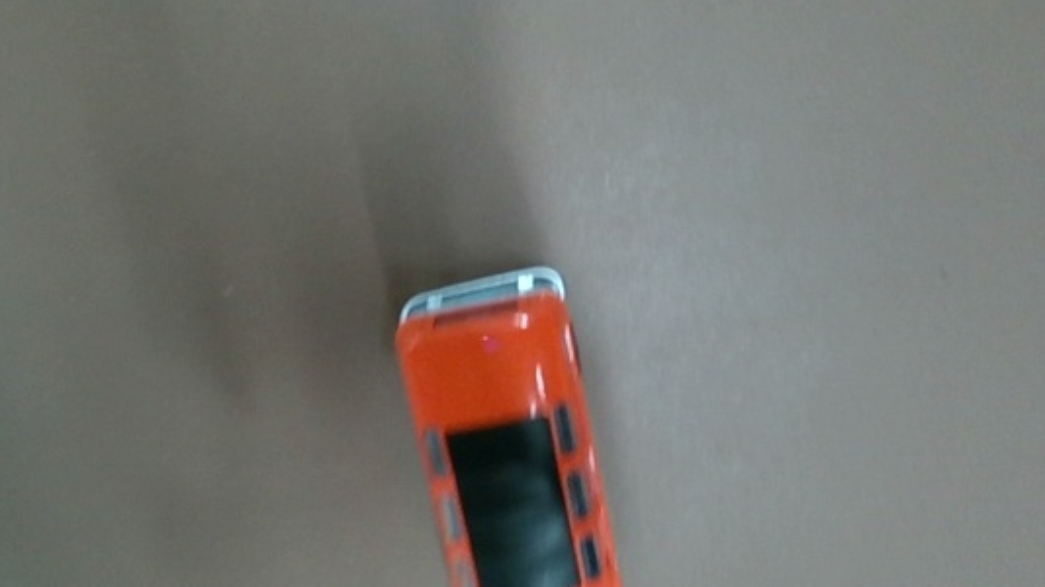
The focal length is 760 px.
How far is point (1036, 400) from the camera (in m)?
0.242
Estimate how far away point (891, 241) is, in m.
0.236
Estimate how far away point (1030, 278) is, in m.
0.236
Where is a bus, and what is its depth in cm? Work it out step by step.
Position in the image: (513, 503)
Endpoints: (433, 508), (599, 474)
Apparent span = √((599 − 433)² + (508 − 474)²) = 169 px
Physical span ≈ 4.5 cm
Depth = focal length × physical span ÷ apparent span = 760 × 4.5 ÷ 169 = 20.2 cm
